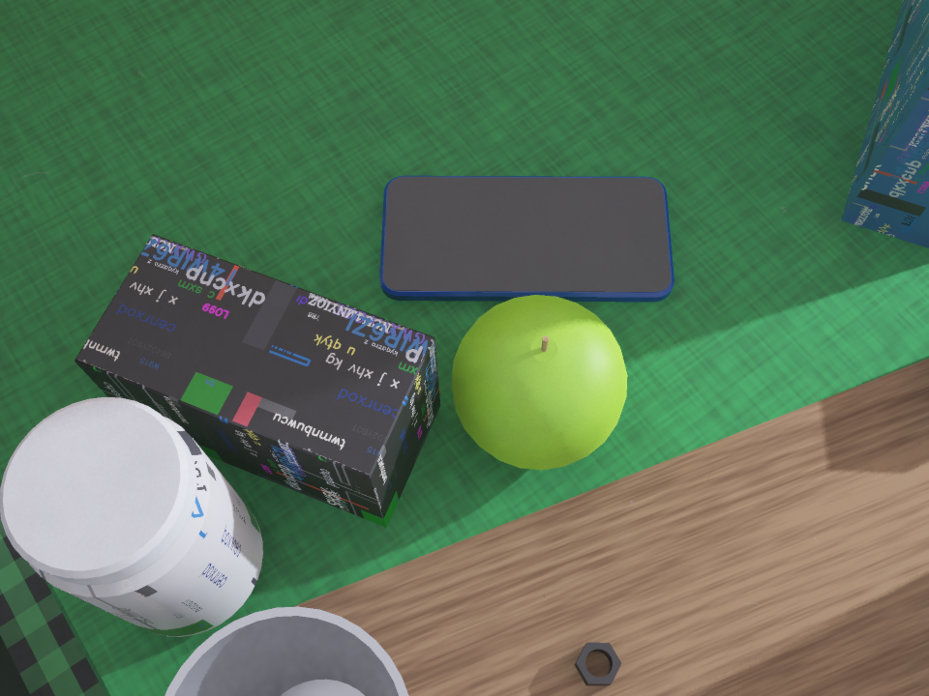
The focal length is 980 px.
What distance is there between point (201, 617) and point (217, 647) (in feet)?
0.20

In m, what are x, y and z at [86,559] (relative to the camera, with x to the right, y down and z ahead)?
(-0.118, 0.066, 0.305)

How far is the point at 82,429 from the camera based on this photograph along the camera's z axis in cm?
32.2

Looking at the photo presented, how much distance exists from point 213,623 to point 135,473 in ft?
0.37

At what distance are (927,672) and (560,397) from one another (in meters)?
0.19

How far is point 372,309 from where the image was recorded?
472mm

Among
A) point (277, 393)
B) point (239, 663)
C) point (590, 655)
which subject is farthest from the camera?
point (590, 655)

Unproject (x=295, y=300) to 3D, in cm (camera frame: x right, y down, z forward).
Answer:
(-6.7, -1.9, 38.8)

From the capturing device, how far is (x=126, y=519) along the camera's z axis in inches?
12.19

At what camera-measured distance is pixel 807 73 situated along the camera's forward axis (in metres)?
0.53

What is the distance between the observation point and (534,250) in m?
0.47

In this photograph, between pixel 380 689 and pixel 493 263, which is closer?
pixel 380 689

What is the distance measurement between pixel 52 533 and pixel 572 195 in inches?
11.43

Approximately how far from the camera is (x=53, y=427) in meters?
0.32

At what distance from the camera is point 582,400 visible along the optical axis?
1.266 feet

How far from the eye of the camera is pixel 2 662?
100.5cm

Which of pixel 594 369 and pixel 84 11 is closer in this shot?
pixel 594 369
